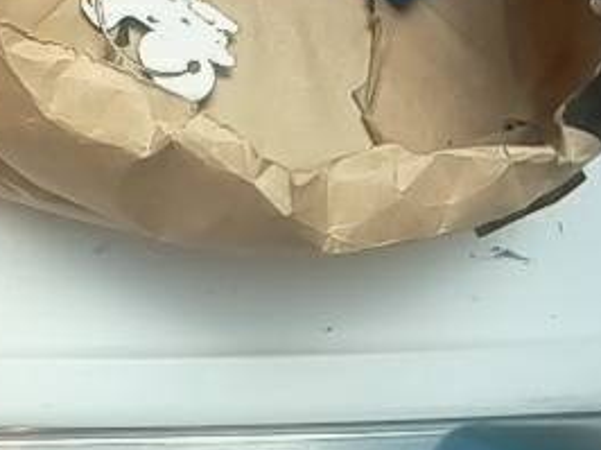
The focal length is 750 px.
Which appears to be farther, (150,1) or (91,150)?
(150,1)

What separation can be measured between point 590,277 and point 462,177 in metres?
0.137

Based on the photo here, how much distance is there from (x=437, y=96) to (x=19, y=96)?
185 mm

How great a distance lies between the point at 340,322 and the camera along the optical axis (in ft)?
0.966

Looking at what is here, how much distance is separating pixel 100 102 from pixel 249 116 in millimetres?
123

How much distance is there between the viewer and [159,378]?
0.276 metres

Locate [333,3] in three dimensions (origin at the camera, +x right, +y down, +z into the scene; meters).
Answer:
(0.014, -0.089, 0.310)

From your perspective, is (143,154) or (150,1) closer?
(143,154)

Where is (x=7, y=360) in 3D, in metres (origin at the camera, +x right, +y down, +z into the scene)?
(-0.107, 0.051, 0.264)

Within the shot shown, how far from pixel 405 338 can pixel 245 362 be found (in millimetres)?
62

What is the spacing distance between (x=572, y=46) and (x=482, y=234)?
78 mm

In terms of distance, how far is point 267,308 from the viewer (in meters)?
0.289

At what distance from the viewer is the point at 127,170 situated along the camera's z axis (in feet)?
0.607

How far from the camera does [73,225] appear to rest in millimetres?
275

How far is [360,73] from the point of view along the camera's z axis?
31.0 centimetres

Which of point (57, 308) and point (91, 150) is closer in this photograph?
point (91, 150)

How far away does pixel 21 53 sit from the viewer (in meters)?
0.175

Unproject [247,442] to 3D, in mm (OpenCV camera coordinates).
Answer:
(-19, 82, 284)

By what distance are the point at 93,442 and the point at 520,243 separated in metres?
0.181

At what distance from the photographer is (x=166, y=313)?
0.918 ft

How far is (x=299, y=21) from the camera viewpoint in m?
0.307
